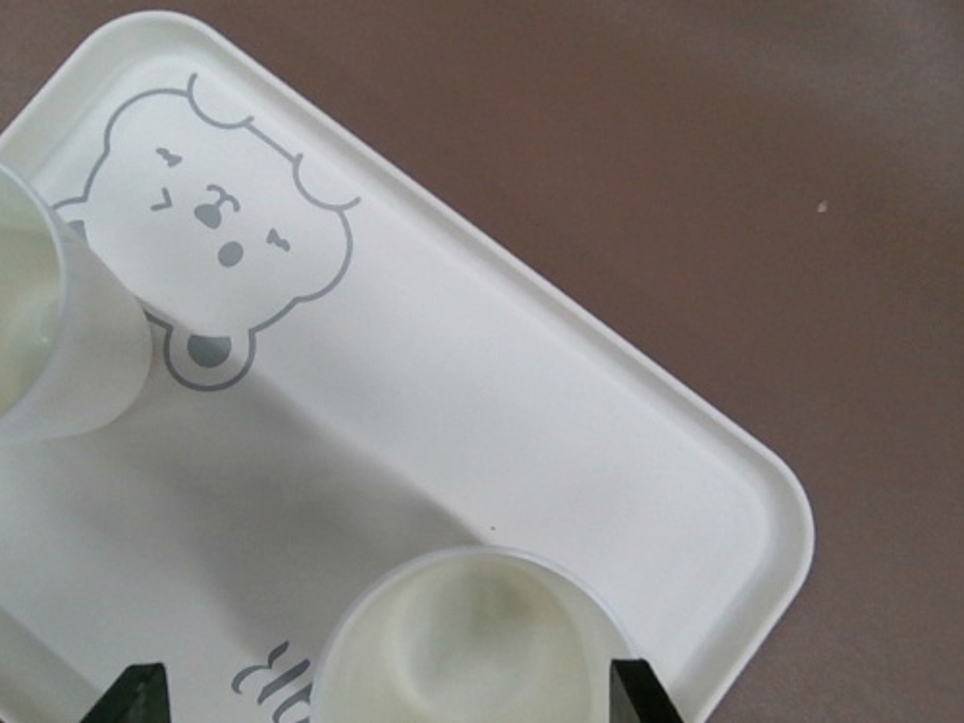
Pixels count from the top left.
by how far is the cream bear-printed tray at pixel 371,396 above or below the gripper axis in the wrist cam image up by 5.0 cm
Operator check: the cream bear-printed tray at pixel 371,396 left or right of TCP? left
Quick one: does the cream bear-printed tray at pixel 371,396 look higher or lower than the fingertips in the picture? higher
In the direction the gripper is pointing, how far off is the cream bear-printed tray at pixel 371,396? ~10.1 cm
